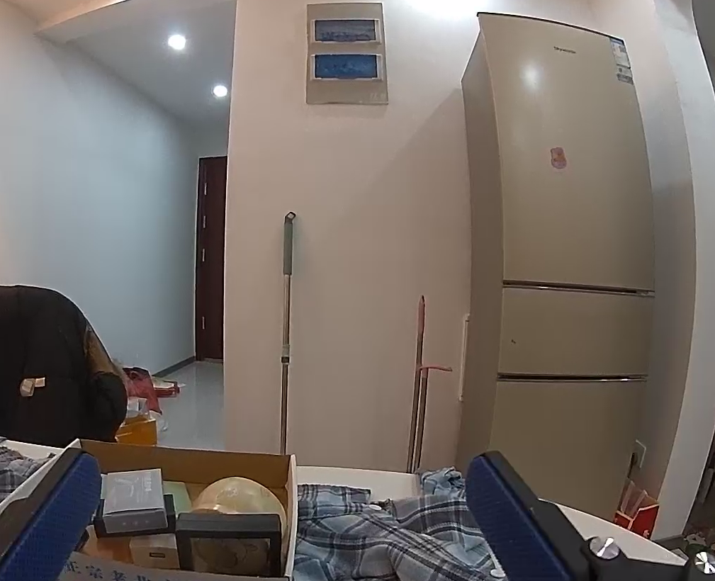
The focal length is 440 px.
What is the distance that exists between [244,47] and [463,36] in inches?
36.56

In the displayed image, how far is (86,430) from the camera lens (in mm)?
1223

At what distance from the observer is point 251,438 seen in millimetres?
1643

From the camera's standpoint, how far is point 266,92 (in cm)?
163.0

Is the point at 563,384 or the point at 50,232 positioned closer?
the point at 563,384

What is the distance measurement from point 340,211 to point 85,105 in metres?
2.061

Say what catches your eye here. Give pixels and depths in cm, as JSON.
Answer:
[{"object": "black-framed case", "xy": [229, 538], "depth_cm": 23.3}]

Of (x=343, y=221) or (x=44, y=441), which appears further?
(x=343, y=221)

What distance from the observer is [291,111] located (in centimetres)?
162.8

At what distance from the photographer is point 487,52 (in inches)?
43.50

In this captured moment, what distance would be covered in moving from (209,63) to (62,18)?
3.880 ft

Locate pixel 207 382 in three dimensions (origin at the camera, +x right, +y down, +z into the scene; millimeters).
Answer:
(-1291, 799, 3553)

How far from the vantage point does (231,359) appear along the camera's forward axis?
164.1 centimetres

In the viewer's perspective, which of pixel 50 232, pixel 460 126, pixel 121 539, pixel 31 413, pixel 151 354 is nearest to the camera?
pixel 121 539

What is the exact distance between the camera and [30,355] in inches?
45.87

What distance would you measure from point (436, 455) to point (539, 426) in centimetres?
59.5

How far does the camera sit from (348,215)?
1629 millimetres

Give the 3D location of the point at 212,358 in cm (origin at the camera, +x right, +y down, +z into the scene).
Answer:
(-150.8, 71.0, 433.1)
